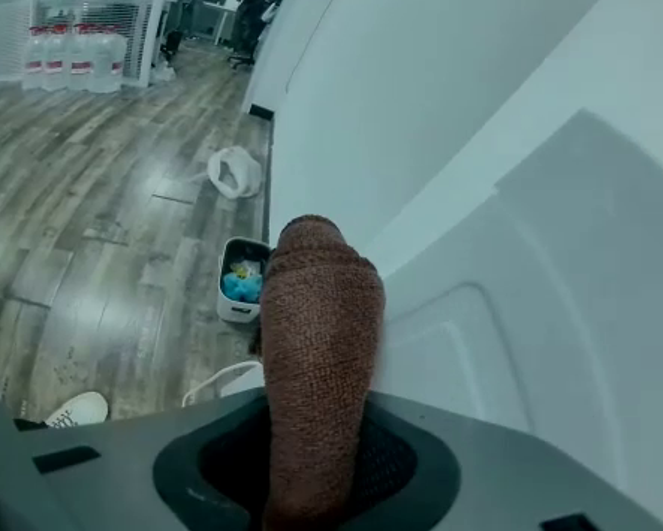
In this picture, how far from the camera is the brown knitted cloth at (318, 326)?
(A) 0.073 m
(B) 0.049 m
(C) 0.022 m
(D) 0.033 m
A
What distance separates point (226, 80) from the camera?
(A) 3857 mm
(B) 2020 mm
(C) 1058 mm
B
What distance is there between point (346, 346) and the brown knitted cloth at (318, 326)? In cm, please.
1.2 cm.
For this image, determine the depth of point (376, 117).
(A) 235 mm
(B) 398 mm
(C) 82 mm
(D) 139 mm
B
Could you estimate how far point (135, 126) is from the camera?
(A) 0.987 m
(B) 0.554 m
A
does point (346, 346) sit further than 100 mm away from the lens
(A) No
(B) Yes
A
